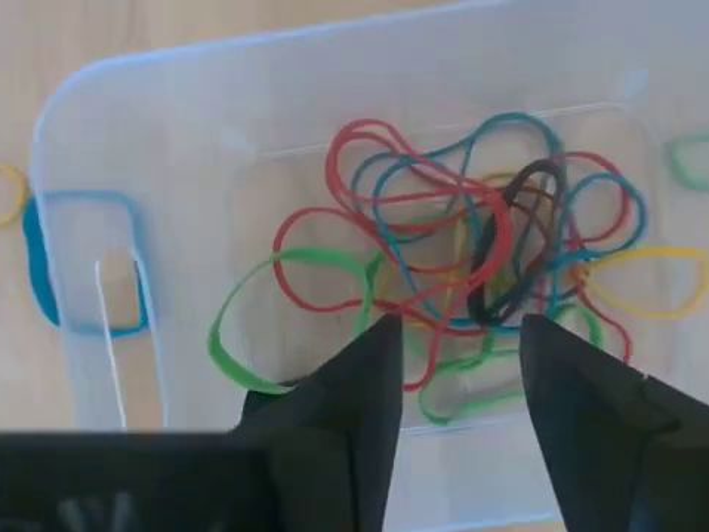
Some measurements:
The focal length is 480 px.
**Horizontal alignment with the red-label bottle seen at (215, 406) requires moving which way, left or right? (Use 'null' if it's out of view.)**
null

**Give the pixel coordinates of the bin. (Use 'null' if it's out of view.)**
(384, 104)

